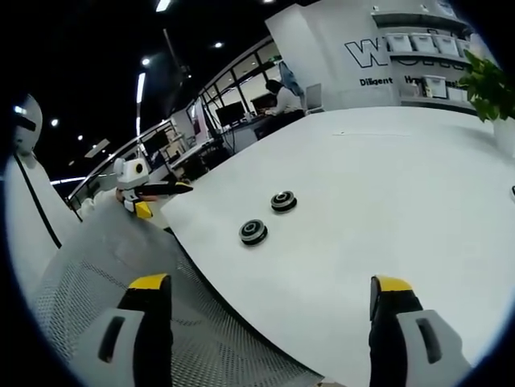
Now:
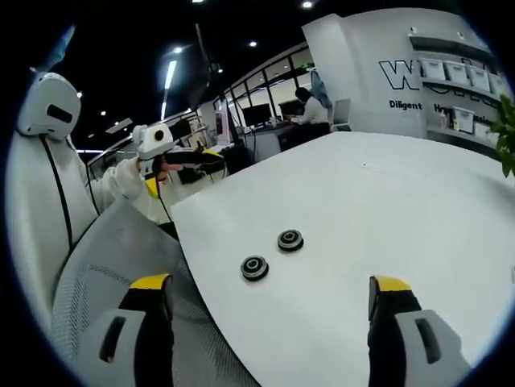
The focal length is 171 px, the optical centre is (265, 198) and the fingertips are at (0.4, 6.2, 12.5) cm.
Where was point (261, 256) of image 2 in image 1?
[257, 219]
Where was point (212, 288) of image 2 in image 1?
[211, 263]
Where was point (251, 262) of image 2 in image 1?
[248, 226]
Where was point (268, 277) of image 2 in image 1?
[267, 239]
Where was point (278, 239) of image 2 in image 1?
[271, 201]
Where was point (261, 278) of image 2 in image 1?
[260, 240]
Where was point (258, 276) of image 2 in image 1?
[257, 238]
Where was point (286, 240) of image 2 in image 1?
[278, 200]
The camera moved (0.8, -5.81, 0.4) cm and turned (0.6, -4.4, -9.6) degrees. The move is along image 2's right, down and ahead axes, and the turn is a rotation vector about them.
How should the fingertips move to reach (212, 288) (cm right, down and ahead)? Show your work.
Match in image 1: (211, 263)
Lens distortion: too large to triangulate
Depth ≈ 24.5 cm
Right of the camera ≈ -8.8 cm
Down from the camera ≈ 14.9 cm
From the fingertips = (right, down, depth) - fingertips = (-8.8, 14.9, 24.5) - (0.4, 6.2, 12.5) = (-9.2, 8.7, 12.0) cm
Between the fingers? no
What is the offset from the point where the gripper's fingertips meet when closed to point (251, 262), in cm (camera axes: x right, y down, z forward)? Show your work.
Match in image 1: (248, 226)
Lens distortion: too large to triangulate
Depth ≈ 25.7 cm
Right of the camera ≈ -2.2 cm
Down from the camera ≈ 10.2 cm
From the fingertips = (right, down, depth) - fingertips = (-2.2, 10.2, 25.7) - (0.4, 6.2, 12.5) = (-2.6, 4.0, 13.2) cm
Between the fingers? no
